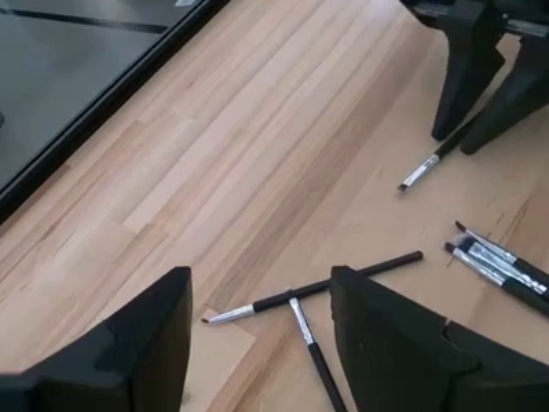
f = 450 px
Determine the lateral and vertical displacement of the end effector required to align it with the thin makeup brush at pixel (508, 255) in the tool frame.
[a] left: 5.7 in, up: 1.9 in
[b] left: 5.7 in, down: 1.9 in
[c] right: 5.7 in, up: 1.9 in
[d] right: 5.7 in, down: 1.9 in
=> [d]
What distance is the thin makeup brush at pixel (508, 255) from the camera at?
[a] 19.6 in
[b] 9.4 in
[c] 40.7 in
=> [b]
